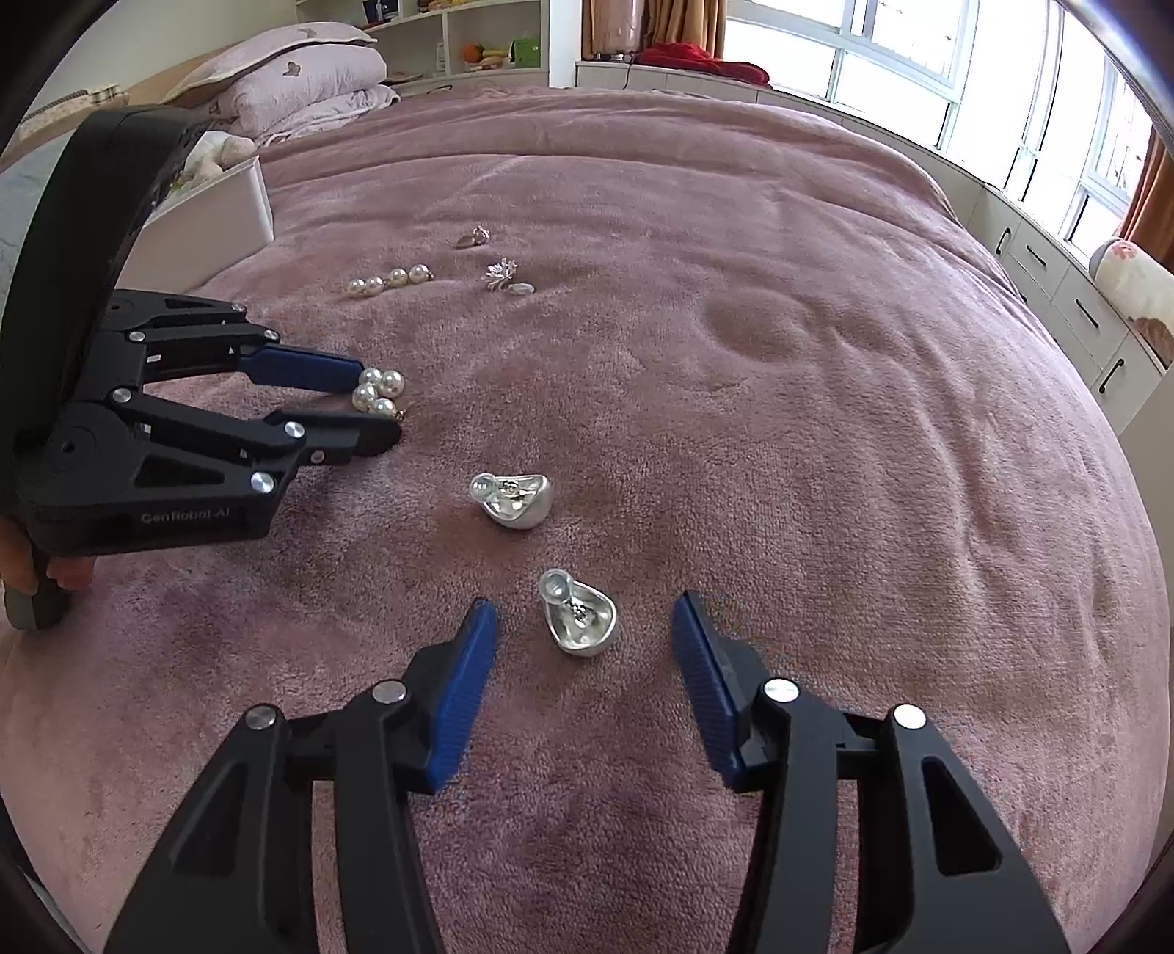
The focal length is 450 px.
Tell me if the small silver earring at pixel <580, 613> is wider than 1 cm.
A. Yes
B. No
A

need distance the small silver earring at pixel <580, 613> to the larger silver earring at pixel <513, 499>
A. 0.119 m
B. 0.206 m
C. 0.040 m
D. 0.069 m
C

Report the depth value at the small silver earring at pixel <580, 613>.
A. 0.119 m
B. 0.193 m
A

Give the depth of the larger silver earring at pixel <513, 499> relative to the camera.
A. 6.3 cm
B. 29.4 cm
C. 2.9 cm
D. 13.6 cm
D

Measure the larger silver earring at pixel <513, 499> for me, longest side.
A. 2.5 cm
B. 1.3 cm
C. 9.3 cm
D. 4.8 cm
A

